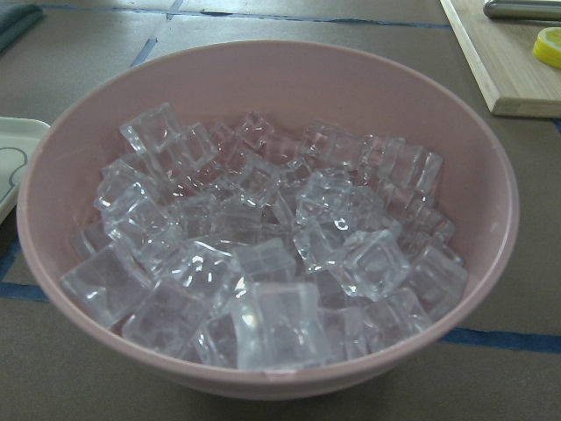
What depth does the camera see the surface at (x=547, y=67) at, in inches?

15.1 in

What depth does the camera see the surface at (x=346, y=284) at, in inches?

6.5 in

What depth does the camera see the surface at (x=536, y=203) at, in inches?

11.3 in

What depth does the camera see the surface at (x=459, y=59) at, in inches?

16.9 in

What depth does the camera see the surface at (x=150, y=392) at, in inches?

7.8 in

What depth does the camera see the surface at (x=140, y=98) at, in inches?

8.8 in

